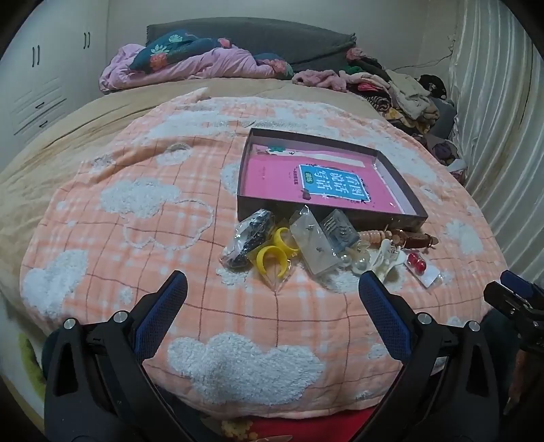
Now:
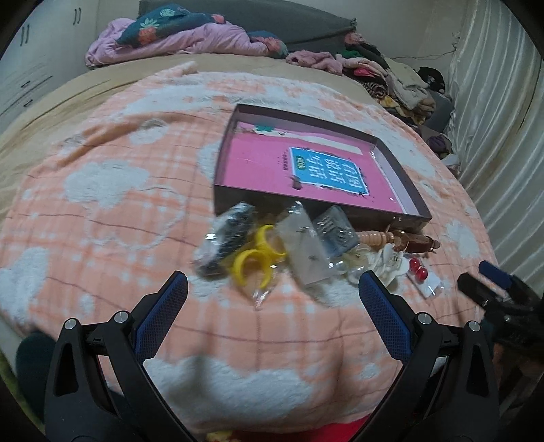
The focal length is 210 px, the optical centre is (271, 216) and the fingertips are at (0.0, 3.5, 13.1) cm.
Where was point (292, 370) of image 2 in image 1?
[307, 346]
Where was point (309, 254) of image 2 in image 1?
[317, 247]
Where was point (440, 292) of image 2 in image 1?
[441, 283]
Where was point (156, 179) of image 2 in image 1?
[187, 194]
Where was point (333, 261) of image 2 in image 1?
[338, 254]
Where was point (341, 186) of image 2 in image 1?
[344, 195]
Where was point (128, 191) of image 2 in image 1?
[163, 204]
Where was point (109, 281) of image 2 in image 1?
[149, 275]
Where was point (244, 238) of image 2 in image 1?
[264, 237]
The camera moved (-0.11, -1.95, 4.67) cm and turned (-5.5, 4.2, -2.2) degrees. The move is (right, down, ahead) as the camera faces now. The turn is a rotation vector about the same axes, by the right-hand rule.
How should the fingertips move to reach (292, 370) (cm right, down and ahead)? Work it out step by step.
Same point in image 1: (307, 346)
Lens distortion: too large to triangulate
Estimated depth ≈ 14.2 cm
Right of the camera ≈ 1.8 cm
Down from the camera ≈ 13.0 cm
From the fingertips = (right, down, depth) - fingertips = (1.8, 13.0, 14.2) - (0.0, 3.5, 13.1) = (1.8, 9.5, 1.1) cm
Between the fingers? no
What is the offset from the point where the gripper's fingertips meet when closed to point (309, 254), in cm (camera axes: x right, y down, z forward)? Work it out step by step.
Same point in image 1: (317, 247)
Lens distortion: small
Corrected for the turn = (317, 247) rotated by (5.5, -4.2, 2.2) degrees = (300, 228)
Disparity in y = 228 - 254 = -26 px
Pixels from centre = 228 - 216 = 12 px
Depth = (focal length * move down - pixels from centre * move ahead) / disparity = (210 * (-1.95) - 12 * 4.67) / (-26) = (-409.5 - 56.04) / (-26) = -465.54 / (-26) = 17.9 cm
Right of the camera = (x - centre x) * depth / focal length = (309 - 271) * 17.9 / 210 = 3.2 cm
Down from the camera = (y - centre y) * depth / focal length = (254 - 216) * 17.9 / 210 = 3.2 cm
From the fingertips = (right, down, depth) - fingertips = (3.2, 3.2, 17.9) - (0.0, 3.5, 13.1) = (3.2, -0.3, 4.8) cm
Between the fingers? no
